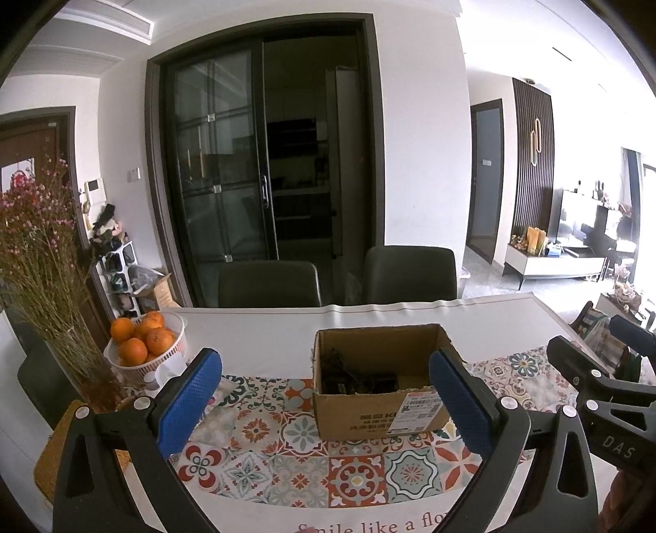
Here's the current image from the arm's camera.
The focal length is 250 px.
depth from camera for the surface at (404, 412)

Looks like 1.1 feet.

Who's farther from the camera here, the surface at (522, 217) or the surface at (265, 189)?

My answer is the surface at (522, 217).

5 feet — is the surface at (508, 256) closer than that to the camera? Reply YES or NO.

NO

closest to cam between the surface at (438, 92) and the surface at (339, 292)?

It looks like the surface at (438, 92) is nearer.

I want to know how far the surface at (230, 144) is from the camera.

It's 4.6 feet away.

